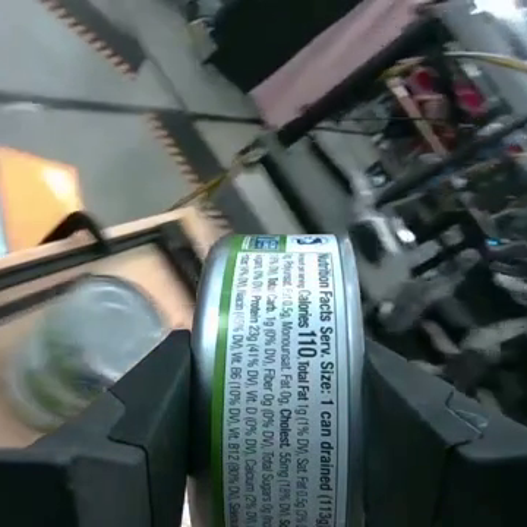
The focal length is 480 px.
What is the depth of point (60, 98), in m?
2.29
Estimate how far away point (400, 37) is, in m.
0.98
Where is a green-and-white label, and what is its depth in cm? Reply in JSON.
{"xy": [280, 410], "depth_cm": 8.4}
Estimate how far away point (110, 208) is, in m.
2.13
